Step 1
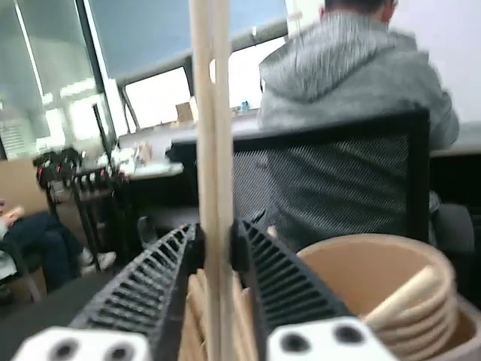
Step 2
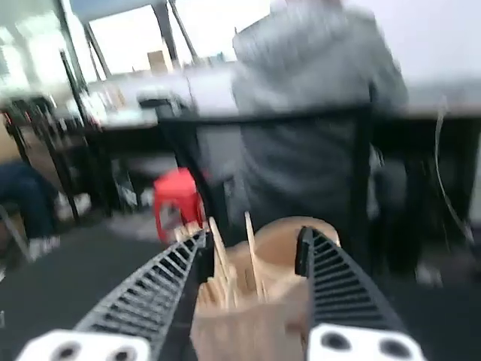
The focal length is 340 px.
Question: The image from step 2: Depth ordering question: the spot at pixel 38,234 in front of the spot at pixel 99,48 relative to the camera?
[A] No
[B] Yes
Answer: [B]

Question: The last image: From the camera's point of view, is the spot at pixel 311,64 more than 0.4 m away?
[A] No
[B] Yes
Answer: [B]

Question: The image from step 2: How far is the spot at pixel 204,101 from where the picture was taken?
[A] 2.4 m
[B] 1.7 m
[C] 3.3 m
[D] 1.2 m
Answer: [A]

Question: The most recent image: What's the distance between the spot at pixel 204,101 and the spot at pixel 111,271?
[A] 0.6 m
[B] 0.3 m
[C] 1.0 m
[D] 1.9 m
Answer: [D]

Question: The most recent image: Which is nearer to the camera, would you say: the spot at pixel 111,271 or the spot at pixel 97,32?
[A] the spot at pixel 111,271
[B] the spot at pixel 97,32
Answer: [A]

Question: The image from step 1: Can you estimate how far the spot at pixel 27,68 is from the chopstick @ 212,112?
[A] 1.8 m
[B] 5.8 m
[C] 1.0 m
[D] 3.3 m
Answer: [D]

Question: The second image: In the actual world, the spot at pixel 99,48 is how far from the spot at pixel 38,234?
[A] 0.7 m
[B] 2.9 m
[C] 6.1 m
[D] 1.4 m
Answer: [D]

